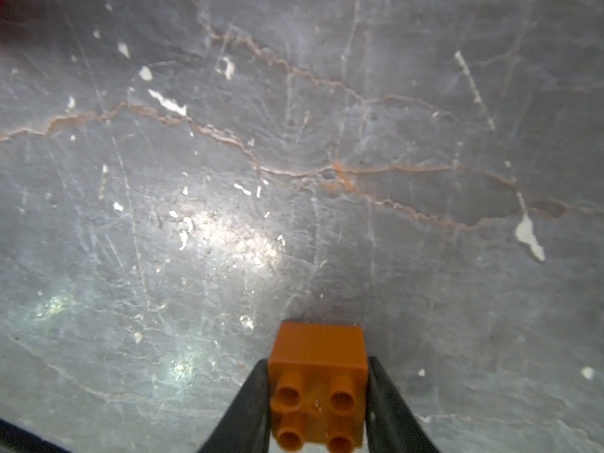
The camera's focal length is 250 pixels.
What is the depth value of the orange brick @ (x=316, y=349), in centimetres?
8.5 cm.
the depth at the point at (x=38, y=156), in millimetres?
I'd estimate 98 mm.
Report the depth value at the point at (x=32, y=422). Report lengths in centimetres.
13.6 cm.
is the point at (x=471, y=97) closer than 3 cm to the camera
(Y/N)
N
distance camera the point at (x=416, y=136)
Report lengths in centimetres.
Roughly 7.6 cm.
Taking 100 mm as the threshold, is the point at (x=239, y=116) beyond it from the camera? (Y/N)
N
